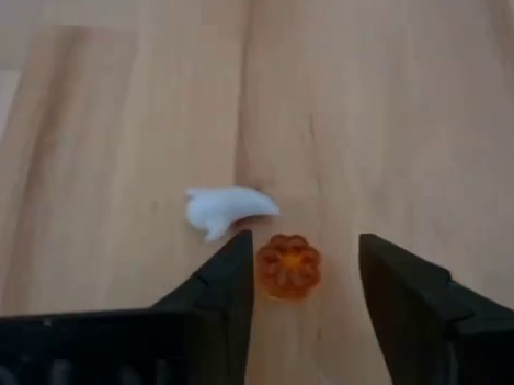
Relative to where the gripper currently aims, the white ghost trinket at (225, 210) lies 3.4 cm to the left and 0.5 cm up.
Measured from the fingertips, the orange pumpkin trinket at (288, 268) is 2.1 cm away.
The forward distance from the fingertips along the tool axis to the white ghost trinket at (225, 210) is 2.2 cm.
